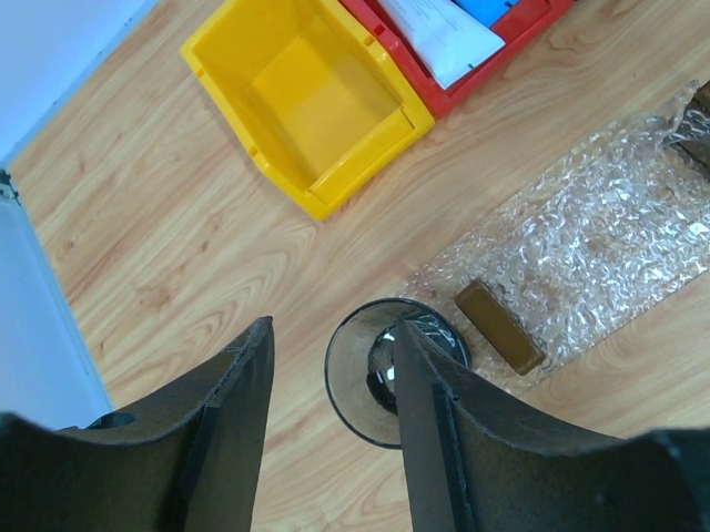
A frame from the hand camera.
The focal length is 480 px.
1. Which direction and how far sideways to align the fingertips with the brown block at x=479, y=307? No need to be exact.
right by 8 centimetres
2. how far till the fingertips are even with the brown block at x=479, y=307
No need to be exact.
8 centimetres
